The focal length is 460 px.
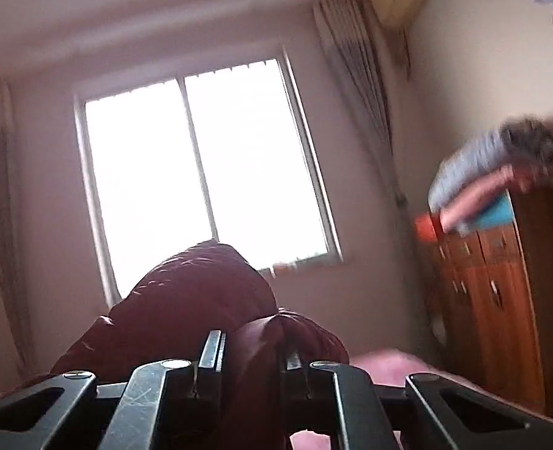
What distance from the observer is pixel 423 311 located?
2.457 m

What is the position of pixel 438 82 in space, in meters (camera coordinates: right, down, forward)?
(0.868, -0.768, 2.271)

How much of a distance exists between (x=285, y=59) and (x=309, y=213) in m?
0.960

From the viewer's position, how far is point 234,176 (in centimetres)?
261.6

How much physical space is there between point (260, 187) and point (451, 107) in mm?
1153

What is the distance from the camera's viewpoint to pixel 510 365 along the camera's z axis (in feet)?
5.423

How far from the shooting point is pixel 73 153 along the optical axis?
251.0cm

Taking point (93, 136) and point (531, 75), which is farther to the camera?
point (93, 136)

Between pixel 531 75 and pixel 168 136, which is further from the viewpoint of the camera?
pixel 168 136

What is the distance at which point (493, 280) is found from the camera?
1712 mm

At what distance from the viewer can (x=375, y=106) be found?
99.56 inches

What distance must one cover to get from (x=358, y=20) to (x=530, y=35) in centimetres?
133.1

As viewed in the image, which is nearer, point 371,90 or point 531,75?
point 531,75

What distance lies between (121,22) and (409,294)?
229.2 centimetres

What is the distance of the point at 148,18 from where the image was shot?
2.436m

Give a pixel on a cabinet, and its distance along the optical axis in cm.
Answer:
(509, 299), 161.8 cm

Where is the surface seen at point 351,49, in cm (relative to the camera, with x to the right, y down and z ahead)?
(44.9, -105.2, 257.6)

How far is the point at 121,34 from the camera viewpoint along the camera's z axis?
2.482m
